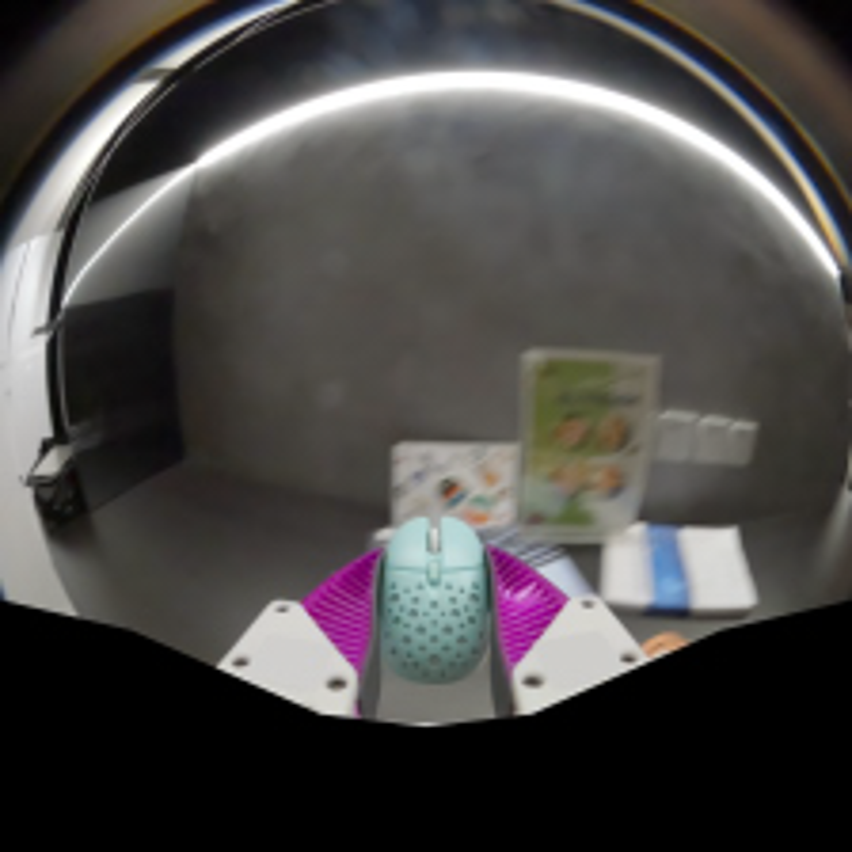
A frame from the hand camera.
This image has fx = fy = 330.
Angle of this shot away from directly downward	74 degrees
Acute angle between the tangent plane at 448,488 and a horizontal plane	73 degrees
